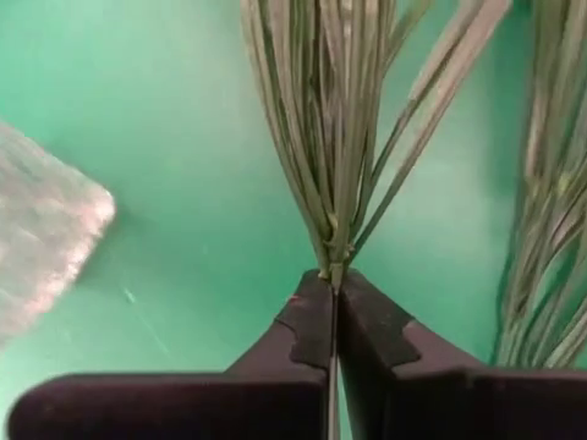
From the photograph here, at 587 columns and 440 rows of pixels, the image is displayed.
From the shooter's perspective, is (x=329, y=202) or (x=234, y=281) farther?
(x=234, y=281)

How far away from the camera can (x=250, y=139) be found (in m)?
0.147

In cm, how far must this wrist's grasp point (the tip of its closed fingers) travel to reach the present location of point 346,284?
1.7

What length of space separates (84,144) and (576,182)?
0.181 metres

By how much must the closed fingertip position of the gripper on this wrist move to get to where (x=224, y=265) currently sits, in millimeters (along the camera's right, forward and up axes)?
(-37, 39, 1)

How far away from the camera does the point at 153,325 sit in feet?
0.490

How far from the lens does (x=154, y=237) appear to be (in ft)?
0.489

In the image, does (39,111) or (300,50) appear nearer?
(300,50)

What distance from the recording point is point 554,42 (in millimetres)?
139

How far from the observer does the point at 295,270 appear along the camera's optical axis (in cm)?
14.7

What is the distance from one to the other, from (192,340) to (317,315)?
0.089 meters

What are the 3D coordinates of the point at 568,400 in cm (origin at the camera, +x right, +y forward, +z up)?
(2.4, 3.4, -1.6)

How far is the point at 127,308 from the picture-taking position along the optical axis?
150 mm

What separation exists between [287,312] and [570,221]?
0.122 metres

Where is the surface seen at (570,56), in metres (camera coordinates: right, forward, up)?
(0.097, 0.137, 0.057)

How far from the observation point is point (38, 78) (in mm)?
151

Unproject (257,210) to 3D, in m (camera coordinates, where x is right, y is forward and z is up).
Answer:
(-0.013, 0.147, 0.003)

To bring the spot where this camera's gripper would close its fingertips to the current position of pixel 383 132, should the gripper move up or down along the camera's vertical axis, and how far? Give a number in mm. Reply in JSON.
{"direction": "up", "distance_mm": 50}

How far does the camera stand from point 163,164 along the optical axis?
149 mm

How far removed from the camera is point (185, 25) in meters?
0.149

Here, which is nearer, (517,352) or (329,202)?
(329,202)

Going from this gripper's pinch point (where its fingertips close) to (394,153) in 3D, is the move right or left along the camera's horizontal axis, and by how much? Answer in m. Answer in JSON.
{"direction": "right", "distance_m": 0.025}

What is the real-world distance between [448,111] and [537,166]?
0.038 metres

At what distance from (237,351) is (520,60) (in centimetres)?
15.0

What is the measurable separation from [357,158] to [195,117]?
0.073 meters
